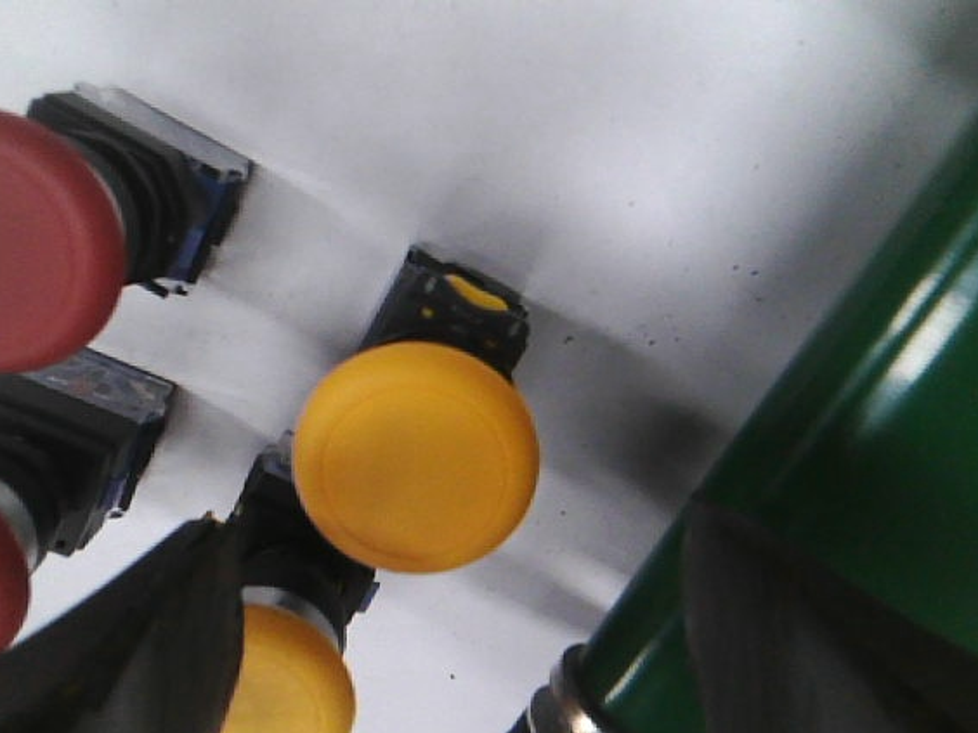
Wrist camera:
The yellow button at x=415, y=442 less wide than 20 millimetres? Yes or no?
No
